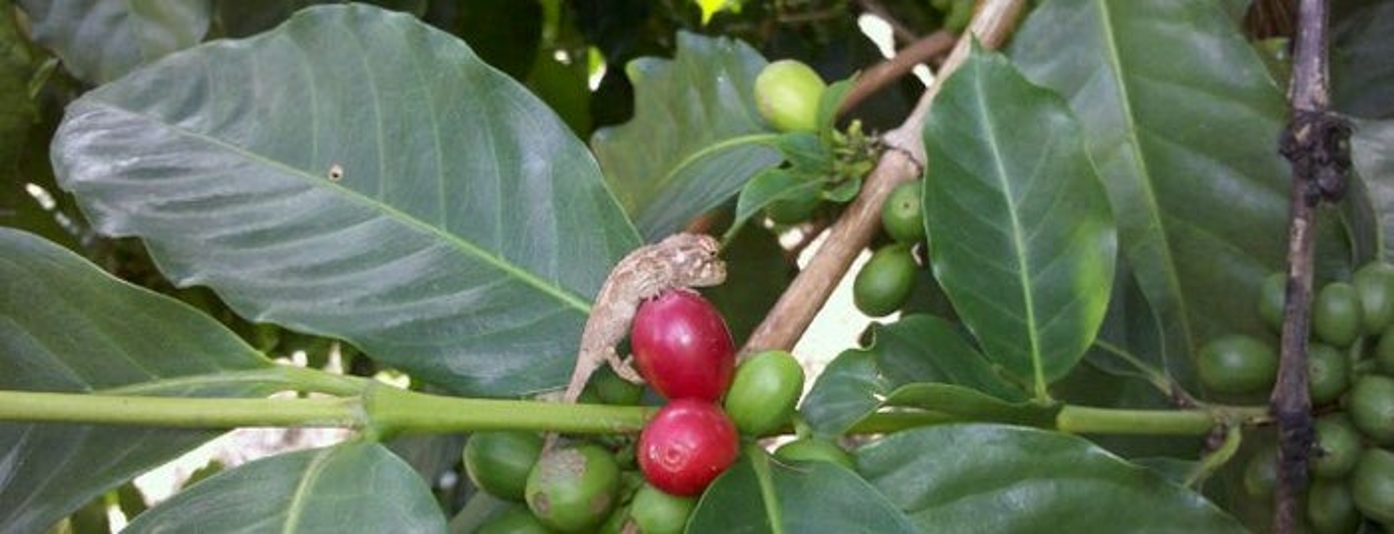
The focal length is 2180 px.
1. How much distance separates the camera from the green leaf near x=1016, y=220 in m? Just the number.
0.385
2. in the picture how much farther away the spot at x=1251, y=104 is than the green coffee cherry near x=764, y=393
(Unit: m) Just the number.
0.062
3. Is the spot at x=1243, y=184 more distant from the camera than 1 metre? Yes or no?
No
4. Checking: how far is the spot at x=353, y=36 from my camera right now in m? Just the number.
0.416
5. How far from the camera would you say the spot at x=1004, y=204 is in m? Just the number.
0.385
